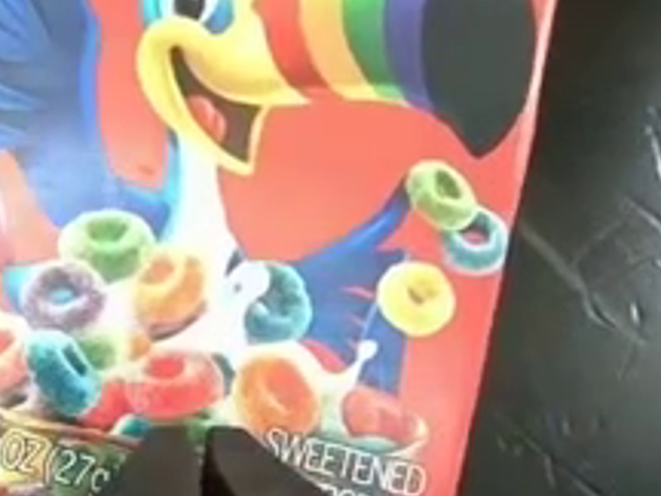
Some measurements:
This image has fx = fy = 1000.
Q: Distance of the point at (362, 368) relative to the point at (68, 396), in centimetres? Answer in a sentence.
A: The point at (362, 368) lies at a distance from the point at (68, 396) of about 3.2 cm.
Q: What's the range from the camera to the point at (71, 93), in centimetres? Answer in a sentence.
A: In this image, the depth of the point at (71, 93) is roughly 11.4 cm.
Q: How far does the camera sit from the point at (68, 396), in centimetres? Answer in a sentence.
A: The depth of the point at (68, 396) is 10.3 cm.
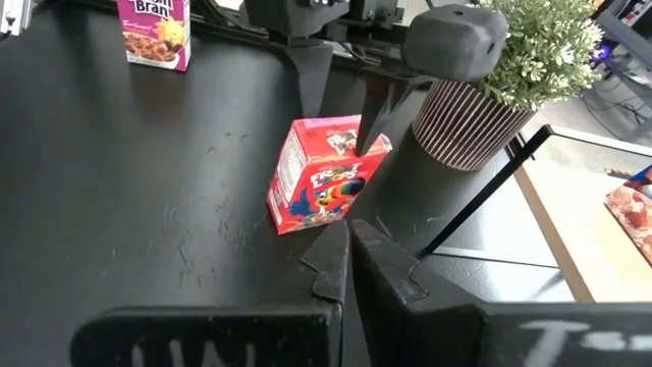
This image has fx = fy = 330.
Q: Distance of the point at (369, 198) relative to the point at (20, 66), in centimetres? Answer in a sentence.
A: The point at (369, 198) lies at a distance from the point at (20, 66) of about 43.2 cm.
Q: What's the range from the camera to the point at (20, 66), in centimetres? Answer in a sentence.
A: In this image, the depth of the point at (20, 66) is roughly 38.3 cm.
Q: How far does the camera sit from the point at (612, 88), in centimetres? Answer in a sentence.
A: The depth of the point at (612, 88) is 296.7 cm.
